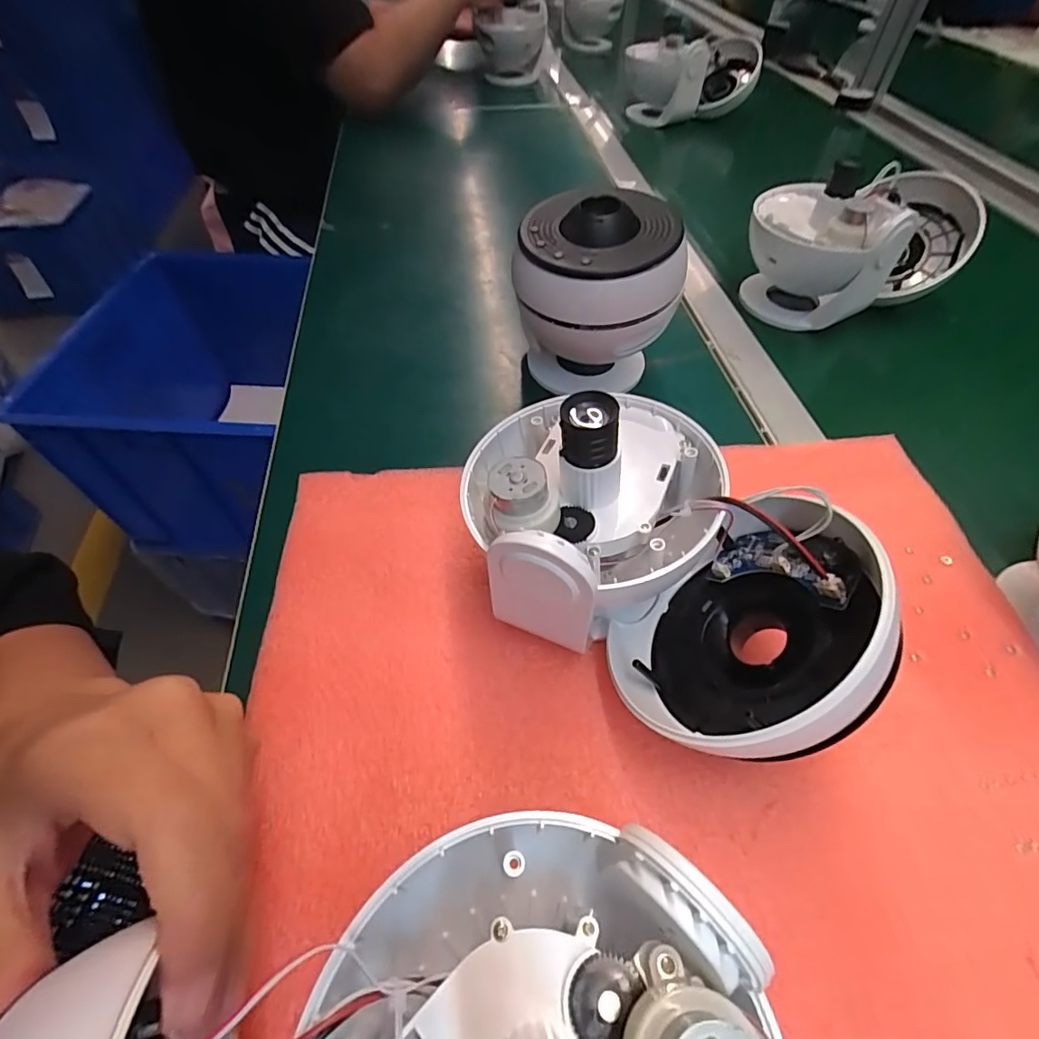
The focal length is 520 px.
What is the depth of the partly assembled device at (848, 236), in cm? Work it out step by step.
Opposite edges: (739, 287), (985, 205)
Real span ≈ 22.8 cm
Span in pixels = √((985 - 739)² + (287 - 205)²) = 259 px
Distance = focal length · real span / span in pixels = 520 · 22.8 / 259 = 45.8 cm
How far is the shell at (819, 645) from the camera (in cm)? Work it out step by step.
Opposite edges: (652, 731), (871, 533)
Real span ≈ 12.6 cm
Span in pixels = √((871 - 652)² + (731 - 533)²) = 295 px
Distance = focal length · real span / span in pixels = 520 · 12.6 / 295 = 22.2 cm
